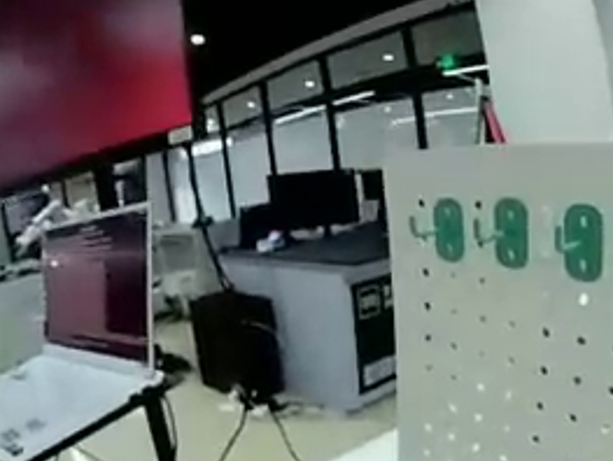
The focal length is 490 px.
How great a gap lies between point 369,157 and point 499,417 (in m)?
4.183

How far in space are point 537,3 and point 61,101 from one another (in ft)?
8.118

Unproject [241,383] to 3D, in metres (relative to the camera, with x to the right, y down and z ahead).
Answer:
(-0.348, 0.816, 2.539)

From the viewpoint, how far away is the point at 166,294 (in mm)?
4649

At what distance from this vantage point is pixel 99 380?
658mm

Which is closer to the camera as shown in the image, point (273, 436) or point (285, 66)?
point (273, 436)

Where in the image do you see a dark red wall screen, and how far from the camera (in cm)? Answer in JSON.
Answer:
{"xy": [61, 36], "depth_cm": 55.4}

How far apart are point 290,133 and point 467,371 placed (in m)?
4.883

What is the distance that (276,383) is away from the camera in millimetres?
2593

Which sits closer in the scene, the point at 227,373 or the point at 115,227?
the point at 115,227

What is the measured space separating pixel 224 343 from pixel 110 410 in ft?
6.773

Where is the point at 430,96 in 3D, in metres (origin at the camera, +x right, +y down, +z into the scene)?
(0.986, -1.108, 3.793)

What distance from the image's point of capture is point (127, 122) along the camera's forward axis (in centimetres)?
52.9

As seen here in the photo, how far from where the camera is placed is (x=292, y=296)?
2.468 m

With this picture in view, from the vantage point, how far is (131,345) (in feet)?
2.146

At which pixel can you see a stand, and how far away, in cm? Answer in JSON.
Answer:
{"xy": [171, 457], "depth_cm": 80.2}

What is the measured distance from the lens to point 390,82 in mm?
4068

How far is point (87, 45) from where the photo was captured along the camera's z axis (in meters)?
0.538

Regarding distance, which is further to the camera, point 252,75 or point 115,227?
point 252,75
